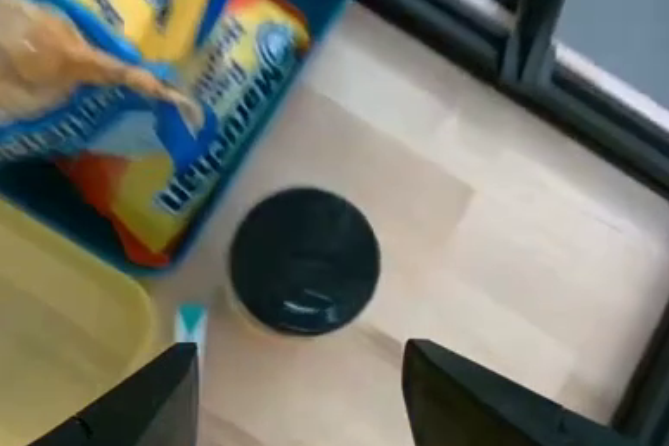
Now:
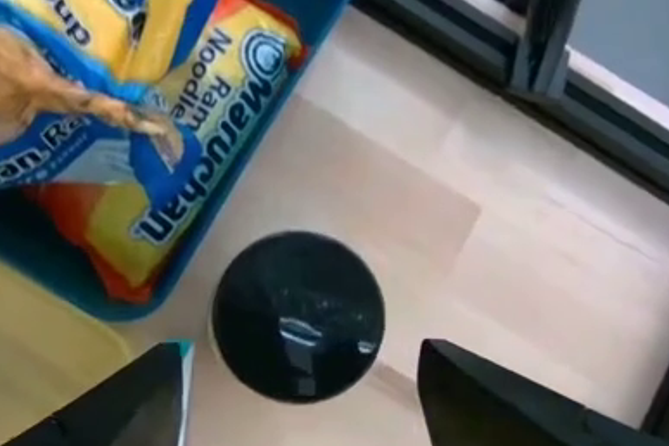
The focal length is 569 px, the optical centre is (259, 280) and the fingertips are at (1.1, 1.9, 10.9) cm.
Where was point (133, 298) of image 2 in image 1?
[153, 263]
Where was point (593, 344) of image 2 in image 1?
[579, 320]
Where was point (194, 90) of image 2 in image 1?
[212, 75]
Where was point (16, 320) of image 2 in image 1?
[46, 285]
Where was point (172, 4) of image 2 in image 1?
out of view
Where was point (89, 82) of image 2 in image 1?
[123, 57]
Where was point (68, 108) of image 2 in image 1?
[106, 79]
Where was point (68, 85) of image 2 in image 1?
[107, 58]
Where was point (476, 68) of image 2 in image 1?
[470, 60]
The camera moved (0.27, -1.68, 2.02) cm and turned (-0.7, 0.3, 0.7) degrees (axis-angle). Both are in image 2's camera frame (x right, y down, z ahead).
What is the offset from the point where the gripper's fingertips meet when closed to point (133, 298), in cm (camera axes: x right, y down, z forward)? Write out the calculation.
Match in image 1: (153, 263)
Lens distortion: small
With the camera's turn undone = (153, 263) rotated by (0.7, -0.3, -0.7) degrees = (150, 257)
Parallax in y = 257 - 298 = -41 px
Pixels from centre = 257 - 280 = -23 px
Depth = (focal length * move down - pixels from centre * move ahead) / parallax = (569 * (-1.68) - (-23) * 2.02) / (-41) = (-955.92 - (-46.46)) / (-41) = -909.46 / (-41) = 22.2 cm
Right of the camera = (x - centre x) * depth / focal length = (133 - 259) * 22.2 / 569 = -4.9 cm
Down from the camera = (y - centre y) * depth / focal length = (298 - 280) * 22.2 / 569 = 0.7 cm
Offset = (right, down, depth) - fingertips = (-4.9, 0.7, 22.2) - (1.1, 1.9, 10.9) = (-6.0, -1.2, 11.3) cm
Would closing now pinch that exact spot? no
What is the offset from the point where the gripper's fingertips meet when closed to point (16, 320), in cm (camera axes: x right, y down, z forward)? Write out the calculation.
Match in image 1: (46, 285)
Lens distortion: small
With the camera's turn undone = (46, 285) rotated by (0.7, -0.3, -0.7) degrees = (43, 281)
Parallax in y = 281 - 320 = -39 px
Pixels from centre = 281 - 280 = 1 px
Depth = (focal length * move down - pixels from centre * move ahead) / parallax = (569 * (-1.68) - 1 * 2.02) / (-39) = (-955.92 - 2.02) / (-39) = -957.94 / (-39) = 24.6 cm
Right of the camera = (x - centre x) * depth / focal length = (16 - 259) * 24.6 / 569 = -10.5 cm
Down from the camera = (y - centre y) * depth / focal length = (320 - 280) * 24.6 / 569 = 1.7 cm
Offset = (right, down, depth) - fingertips = (-10.5, 1.7, 24.6) - (1.1, 1.9, 10.9) = (-11.6, -0.2, 13.7) cm
Would closing now pinch that exact spot? no
